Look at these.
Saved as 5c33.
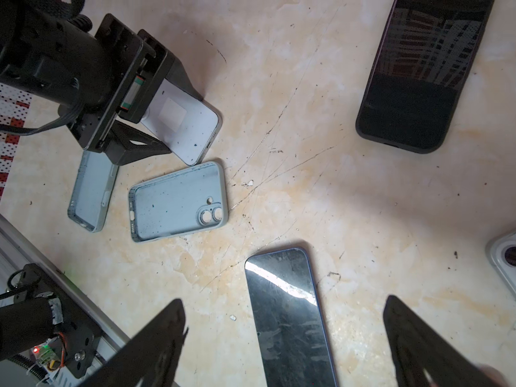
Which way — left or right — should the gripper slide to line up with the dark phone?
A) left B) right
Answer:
B) right
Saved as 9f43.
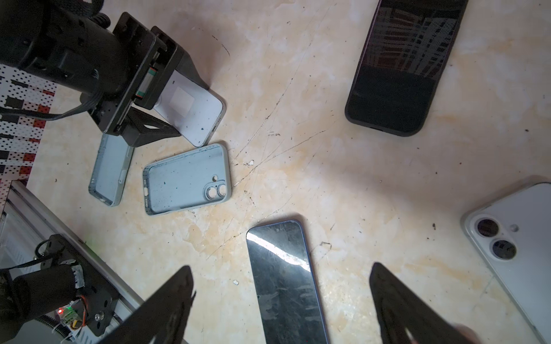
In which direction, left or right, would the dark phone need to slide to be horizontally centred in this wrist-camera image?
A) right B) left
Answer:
B) left
